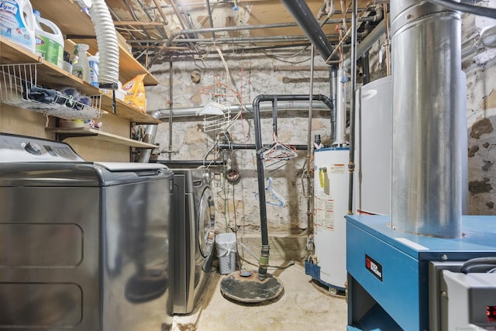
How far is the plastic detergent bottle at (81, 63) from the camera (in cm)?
137.6
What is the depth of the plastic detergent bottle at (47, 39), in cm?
112.7
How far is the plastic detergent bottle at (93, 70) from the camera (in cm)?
141.8
